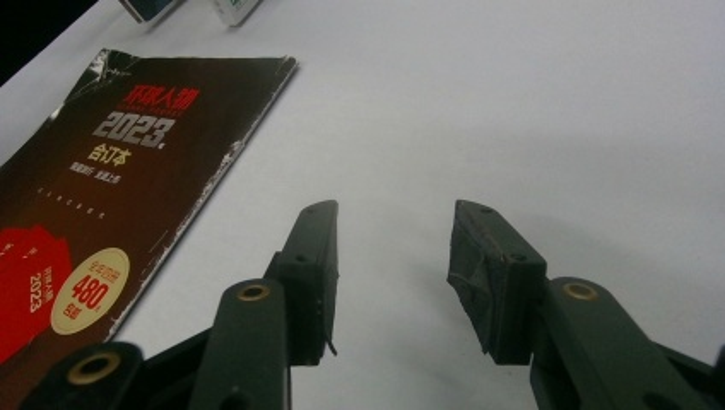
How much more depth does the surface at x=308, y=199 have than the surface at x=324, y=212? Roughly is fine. Approx. 8 centimeters
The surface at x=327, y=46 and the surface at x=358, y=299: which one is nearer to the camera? The surface at x=358, y=299
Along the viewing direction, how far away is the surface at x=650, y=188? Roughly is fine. Approx. 12 centimeters
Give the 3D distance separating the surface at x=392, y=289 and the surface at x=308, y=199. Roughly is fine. Approx. 6 centimeters
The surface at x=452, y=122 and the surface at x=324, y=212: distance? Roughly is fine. Approx. 10 centimeters
